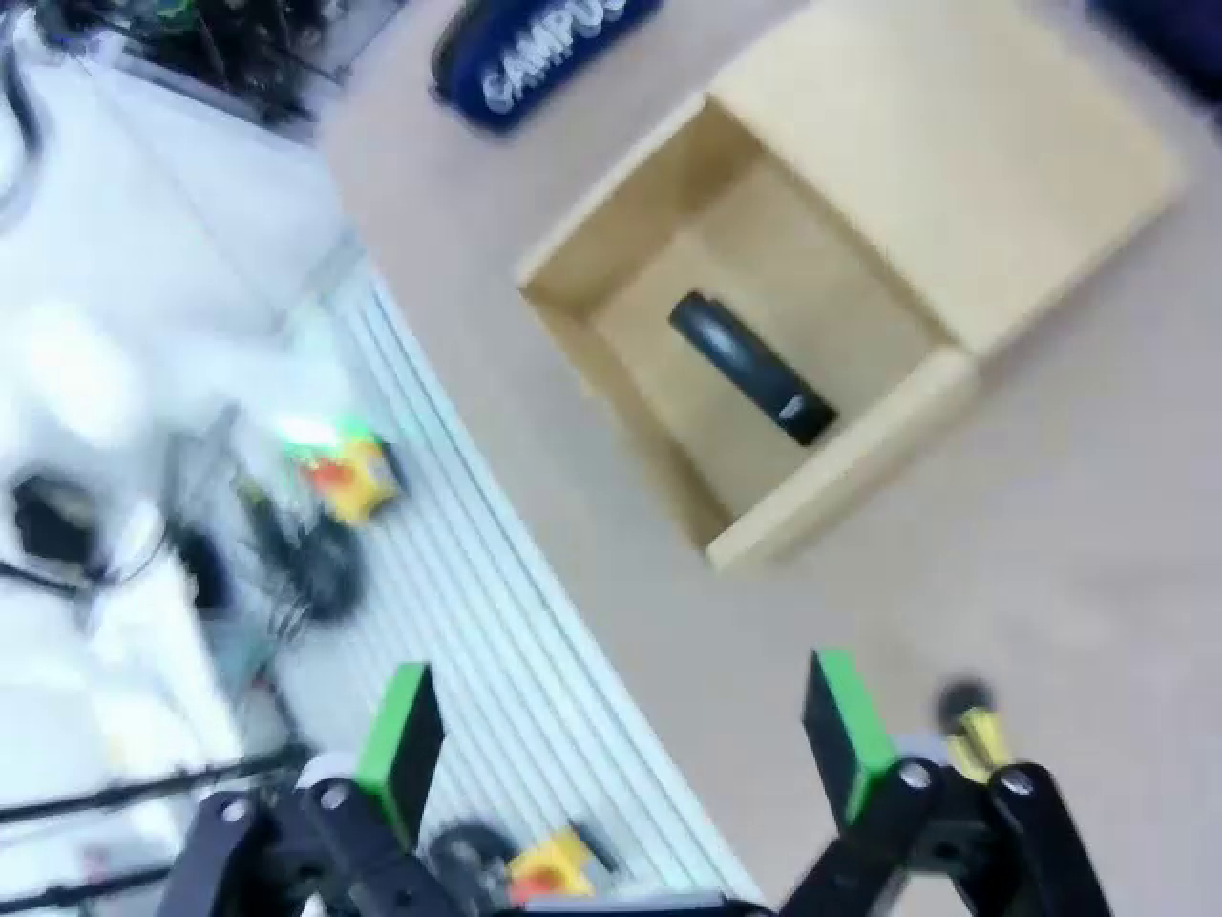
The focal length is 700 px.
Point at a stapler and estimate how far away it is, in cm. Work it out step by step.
Position in the image: (751, 369)
Edges: (682, 300), (821, 431)
Size in the image = sqrt((821 - 682)^2 + (431 - 300)^2) = 191 px
Real size ≈ 12.0 cm
Depth = focal length * real size / size in the image = 700 * 12.0 / 191 = 44.0 cm
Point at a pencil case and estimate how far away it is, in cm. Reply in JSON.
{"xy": [545, 50], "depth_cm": 51.2}
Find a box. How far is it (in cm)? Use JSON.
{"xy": [856, 461], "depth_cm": 34.3}
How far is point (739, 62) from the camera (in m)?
0.379
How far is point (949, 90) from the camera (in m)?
0.327
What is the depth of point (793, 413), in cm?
41.7
